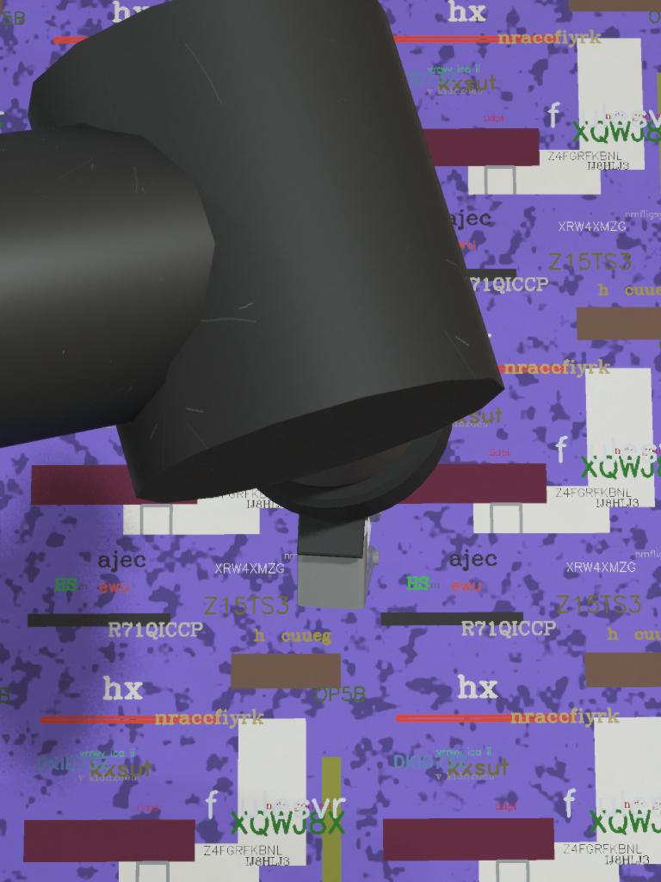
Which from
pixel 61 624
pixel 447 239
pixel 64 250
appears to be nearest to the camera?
pixel 64 250

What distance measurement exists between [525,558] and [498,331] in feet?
0.358

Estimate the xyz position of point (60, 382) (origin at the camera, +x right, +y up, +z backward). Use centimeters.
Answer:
(-4.6, 1.0, -34.8)

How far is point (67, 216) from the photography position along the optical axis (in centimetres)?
34.4

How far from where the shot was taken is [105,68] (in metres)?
0.365

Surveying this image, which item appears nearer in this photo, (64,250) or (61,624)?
(64,250)

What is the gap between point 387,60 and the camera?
379mm

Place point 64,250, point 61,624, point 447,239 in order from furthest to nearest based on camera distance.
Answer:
point 61,624 → point 447,239 → point 64,250

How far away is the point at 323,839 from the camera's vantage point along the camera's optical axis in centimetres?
92.1

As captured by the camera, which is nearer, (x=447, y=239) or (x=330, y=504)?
(x=447, y=239)

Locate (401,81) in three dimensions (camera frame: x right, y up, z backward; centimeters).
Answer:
(1.4, 6.8, -38.4)

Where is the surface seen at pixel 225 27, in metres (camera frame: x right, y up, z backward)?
(-0.019, 0.074, -0.361)

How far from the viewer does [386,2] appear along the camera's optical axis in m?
0.987

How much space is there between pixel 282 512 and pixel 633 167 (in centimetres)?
23.7

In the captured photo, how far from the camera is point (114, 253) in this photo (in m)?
0.346

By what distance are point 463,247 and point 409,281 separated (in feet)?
2.009

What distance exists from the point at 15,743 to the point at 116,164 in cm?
61.3

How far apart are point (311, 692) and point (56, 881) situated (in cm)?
14.4

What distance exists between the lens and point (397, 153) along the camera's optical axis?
0.370m

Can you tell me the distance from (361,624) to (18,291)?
2.012ft

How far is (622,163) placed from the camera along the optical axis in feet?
3.195

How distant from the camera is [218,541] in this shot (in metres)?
0.943
